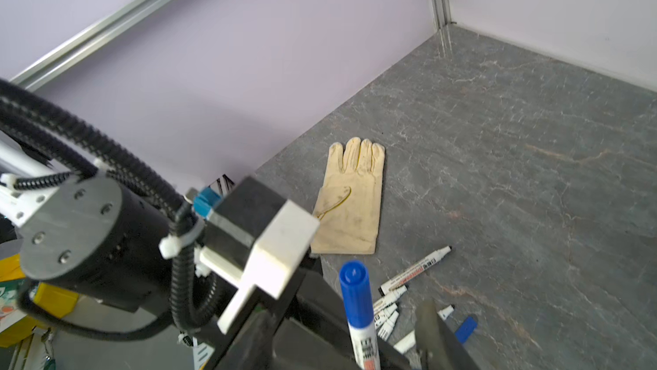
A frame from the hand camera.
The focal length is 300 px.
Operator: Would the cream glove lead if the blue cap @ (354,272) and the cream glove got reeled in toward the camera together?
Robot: No
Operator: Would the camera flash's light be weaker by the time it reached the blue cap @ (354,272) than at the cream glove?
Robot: No
